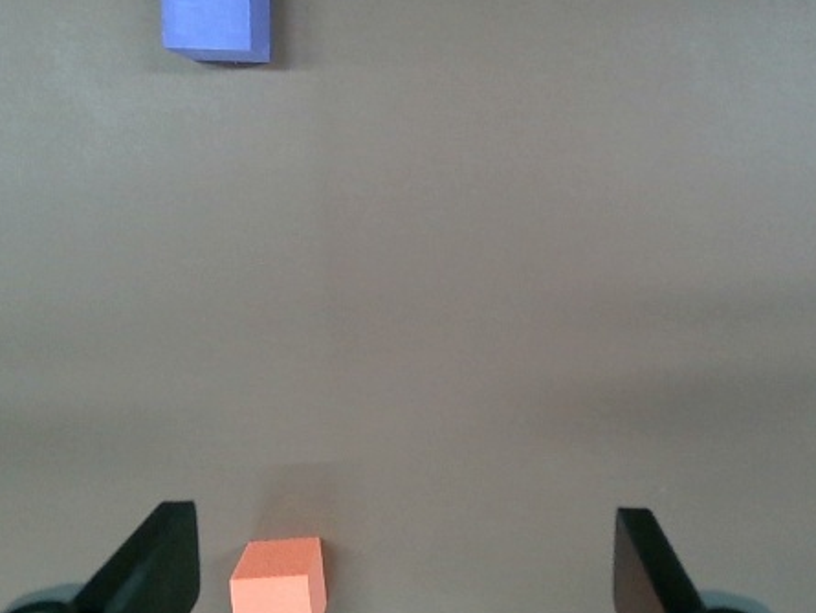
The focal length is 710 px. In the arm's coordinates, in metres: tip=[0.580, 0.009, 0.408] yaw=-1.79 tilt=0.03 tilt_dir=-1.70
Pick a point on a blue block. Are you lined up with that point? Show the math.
Blue block: pixel (217, 0)
Spot straight below the gripper: (424, 278)
Error right in the image ~ -0.136 m
Error up in the image ~ 0.201 m
Image right, in the arm's axes = (cos(yaw), sin(yaw)) = (cos(-1.79), sin(-1.79)) = (-0.217, -0.976)
Image up, in the arm's axes = (-sin(yaw), cos(yaw)) = (0.976, -0.217)
Move = error right * image right + error up * image up = -0.136 * (-0.217, -0.976) + 0.201 * (0.976, -0.217) = (0.226, 0.089) m
New position = tip + move = (0.580, 0.009) + (0.226, 0.089) = (0.806, 0.098) m
Length of the move = sqrt(0.226**2 + 0.089**2) = 0.243 m
Lined up (within 0.02 m)? 0.243 >= 0.02, so no
